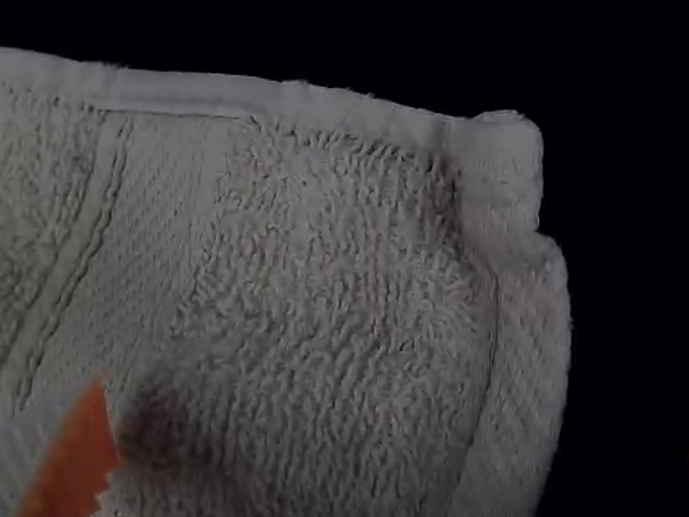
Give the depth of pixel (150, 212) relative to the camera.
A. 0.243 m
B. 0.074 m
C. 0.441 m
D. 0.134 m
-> D.
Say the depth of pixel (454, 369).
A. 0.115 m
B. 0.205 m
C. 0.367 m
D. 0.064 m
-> A.
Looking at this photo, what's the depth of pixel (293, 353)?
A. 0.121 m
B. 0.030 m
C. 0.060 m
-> A.
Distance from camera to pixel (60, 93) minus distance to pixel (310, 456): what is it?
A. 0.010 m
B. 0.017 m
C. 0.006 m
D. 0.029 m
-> D.
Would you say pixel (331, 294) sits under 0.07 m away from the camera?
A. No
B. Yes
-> A.
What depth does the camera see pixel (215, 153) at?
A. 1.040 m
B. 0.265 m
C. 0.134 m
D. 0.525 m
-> C.
